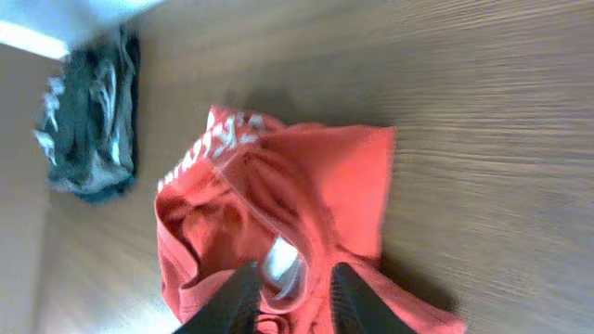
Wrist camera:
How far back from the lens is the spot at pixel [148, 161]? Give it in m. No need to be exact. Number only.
0.47
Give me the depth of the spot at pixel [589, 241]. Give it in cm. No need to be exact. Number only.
16
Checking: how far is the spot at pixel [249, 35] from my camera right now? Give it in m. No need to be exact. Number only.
0.35
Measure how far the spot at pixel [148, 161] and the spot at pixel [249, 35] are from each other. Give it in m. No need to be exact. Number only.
0.26
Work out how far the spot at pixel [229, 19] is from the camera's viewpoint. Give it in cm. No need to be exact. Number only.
37
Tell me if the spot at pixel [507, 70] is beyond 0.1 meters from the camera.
Yes
